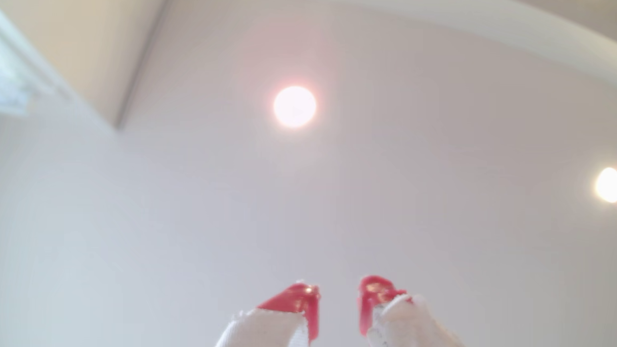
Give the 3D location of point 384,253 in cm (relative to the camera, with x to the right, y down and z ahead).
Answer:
(12.9, 13.7, 82.8)

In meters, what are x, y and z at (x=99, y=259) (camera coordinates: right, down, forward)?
(-0.392, 0.157, 0.840)

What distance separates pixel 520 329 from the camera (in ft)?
2.607

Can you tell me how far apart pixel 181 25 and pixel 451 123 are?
553 mm

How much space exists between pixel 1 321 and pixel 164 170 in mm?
523

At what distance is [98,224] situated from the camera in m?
0.852

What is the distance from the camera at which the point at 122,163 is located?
871 mm

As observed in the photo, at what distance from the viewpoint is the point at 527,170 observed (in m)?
0.850

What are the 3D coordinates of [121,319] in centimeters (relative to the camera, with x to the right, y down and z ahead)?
(-34.6, 26.7, 81.8)

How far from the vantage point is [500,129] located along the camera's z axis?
2.841ft

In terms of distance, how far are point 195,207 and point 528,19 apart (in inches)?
27.88

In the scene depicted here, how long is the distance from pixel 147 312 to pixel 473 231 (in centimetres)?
60.0

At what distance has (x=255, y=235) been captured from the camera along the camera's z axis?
83.9cm

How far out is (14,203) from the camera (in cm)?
86.7

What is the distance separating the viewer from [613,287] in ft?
2.630

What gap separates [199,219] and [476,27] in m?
0.637

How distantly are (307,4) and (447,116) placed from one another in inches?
13.55

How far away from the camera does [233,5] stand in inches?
36.30
